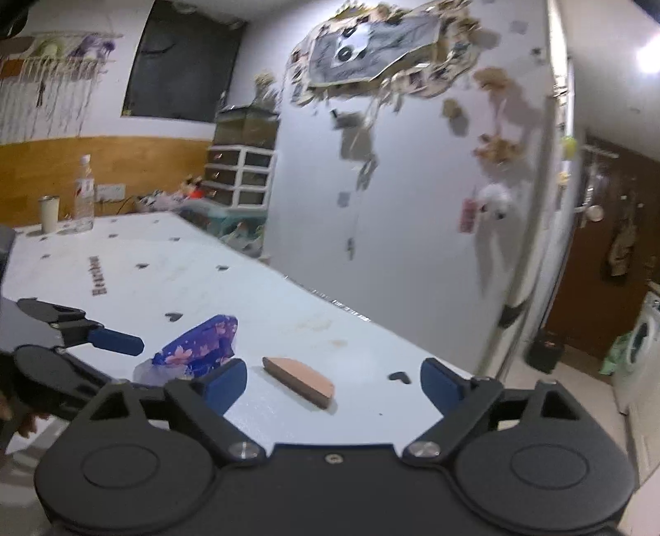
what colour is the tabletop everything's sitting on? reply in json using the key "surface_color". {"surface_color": "white"}
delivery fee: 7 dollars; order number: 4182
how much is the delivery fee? 7 dollars
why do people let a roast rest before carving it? resting lets the juices settle back into the meat so it stays moist when cut.
how far the spot at (x=334, y=191) from the wrapper near (x=197, y=345)
Answer in centimetres. Reply in plain English. I'd say 102.5 centimeters.
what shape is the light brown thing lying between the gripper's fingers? it's a half-moon shape, with one straight edge and one curved edge.
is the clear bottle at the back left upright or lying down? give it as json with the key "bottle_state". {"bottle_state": "upright"}
